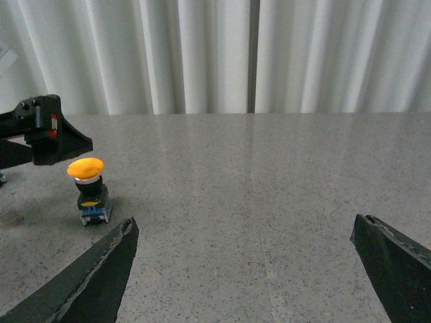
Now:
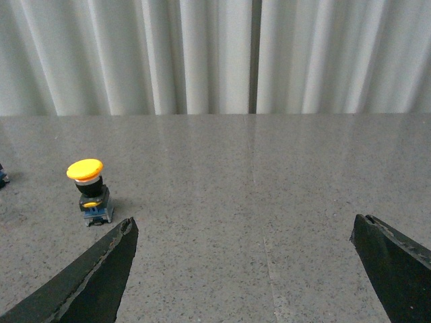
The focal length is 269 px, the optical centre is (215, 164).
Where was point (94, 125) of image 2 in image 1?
[92, 125]
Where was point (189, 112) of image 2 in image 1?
[187, 112]
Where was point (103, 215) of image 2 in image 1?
[101, 215]
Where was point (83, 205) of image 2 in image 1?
[82, 204]
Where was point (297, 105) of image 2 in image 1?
[296, 104]
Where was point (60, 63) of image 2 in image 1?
[58, 63]
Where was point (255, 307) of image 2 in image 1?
[252, 307]
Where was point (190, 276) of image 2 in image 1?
[188, 276]
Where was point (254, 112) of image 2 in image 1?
[252, 111]
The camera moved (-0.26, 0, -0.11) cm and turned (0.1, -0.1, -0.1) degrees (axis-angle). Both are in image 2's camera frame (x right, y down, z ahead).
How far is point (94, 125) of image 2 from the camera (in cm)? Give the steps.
In image 1: (92, 125)
Lens distortion: small
With the camera's turn undone = (92, 125) rotated by (-0.1, 0.1, 0.1) degrees = (93, 125)
Disparity in x = 93 - 94 = -1 px, too small to triangulate
Depth: about 62.6 cm
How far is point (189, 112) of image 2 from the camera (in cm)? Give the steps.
In image 1: (187, 112)
Lens distortion: small
With the camera's turn undone = (187, 112) rotated by (-0.1, 0.1, 0.1) degrees = (188, 112)
Disparity in x = 188 - 189 = -1 px, too small to triangulate
Depth: about 69.9 cm
